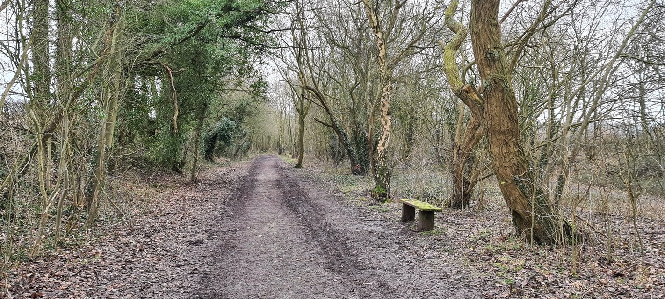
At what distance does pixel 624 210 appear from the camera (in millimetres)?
8602

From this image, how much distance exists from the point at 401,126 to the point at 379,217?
10279 millimetres

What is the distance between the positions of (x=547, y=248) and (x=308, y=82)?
19990 millimetres

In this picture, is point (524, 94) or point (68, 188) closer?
point (68, 188)

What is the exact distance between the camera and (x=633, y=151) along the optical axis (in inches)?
199

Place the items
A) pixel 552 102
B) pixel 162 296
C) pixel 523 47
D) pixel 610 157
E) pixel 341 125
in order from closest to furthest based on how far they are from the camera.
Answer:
pixel 162 296 → pixel 610 157 → pixel 523 47 → pixel 552 102 → pixel 341 125

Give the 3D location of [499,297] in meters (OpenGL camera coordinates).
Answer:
(1.96, -1.74, -4.15)

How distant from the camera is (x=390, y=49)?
14969 millimetres

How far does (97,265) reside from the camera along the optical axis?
17.5 ft

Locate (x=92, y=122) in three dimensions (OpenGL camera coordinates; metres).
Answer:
(-4.93, 0.55, -7.24)

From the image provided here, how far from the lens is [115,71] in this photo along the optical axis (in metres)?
7.22

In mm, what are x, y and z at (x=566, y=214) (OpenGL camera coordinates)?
(3921, -1087, -5926)

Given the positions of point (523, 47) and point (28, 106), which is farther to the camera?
point (523, 47)

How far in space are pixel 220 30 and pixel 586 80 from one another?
10962mm

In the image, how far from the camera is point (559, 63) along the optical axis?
27.0 feet

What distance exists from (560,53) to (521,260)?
6.02 metres

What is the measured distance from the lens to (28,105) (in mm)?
5520

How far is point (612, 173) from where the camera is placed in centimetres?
491

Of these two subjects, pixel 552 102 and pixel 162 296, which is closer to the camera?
pixel 162 296

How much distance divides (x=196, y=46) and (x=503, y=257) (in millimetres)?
11577

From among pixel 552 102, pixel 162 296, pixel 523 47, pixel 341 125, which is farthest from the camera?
pixel 341 125

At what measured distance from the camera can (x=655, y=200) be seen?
6.80 m

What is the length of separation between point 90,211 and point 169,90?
286 inches
